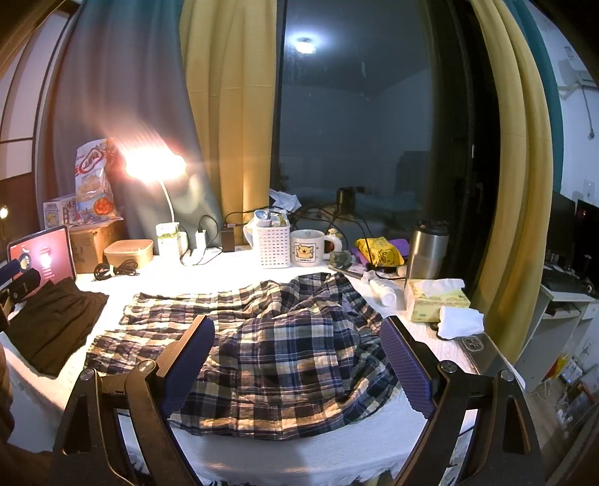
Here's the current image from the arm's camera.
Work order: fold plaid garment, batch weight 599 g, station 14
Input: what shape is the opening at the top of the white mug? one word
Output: Round
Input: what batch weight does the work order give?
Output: The batch weight is 599 g.
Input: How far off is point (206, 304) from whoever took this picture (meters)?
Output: About 0.437 meters
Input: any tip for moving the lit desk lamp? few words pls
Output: Hold the base, avoid the bulb
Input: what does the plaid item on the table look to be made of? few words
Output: Woven fabric
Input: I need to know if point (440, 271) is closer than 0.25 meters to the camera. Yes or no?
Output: No
